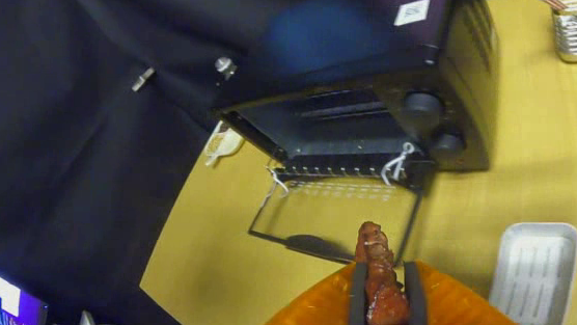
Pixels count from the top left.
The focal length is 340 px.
Q1. What depth would a depth sensor at the camera report for the small white ridged tray at x=534, y=272? Roughly is fine.
A1. 0.22 m

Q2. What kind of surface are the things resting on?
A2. A light yellowish-brown tabletop

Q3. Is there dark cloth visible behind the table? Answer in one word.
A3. Yes

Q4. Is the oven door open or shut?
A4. The oven door is open.

